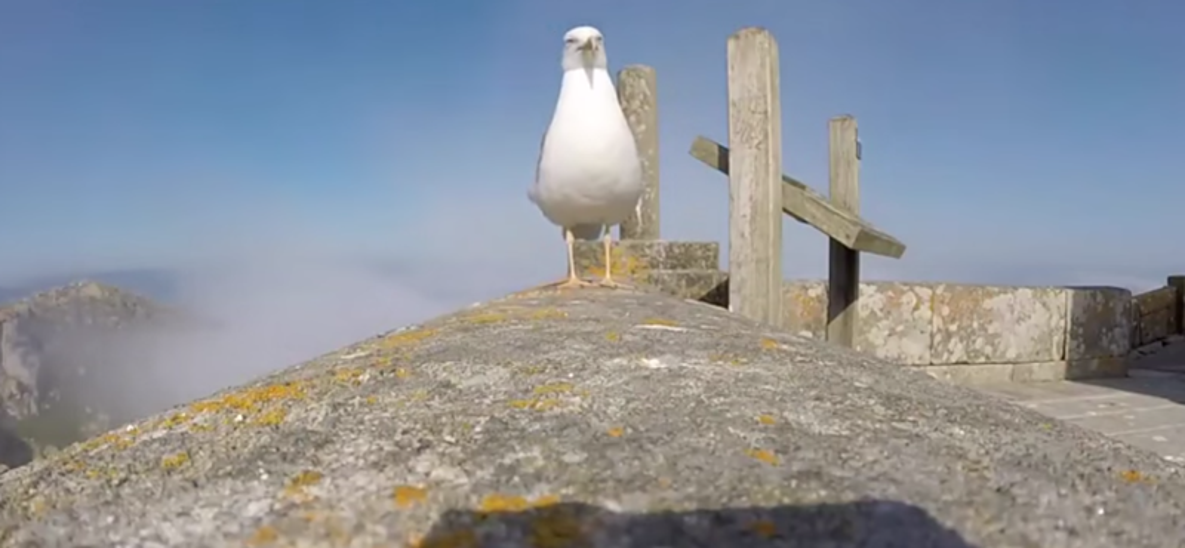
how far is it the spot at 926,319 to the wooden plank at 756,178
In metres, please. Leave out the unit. 2.01
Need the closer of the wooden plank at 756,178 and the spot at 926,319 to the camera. wooden plank at 756,178
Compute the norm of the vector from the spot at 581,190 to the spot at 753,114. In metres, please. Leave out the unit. 0.68
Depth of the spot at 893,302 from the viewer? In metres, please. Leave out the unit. 5.41
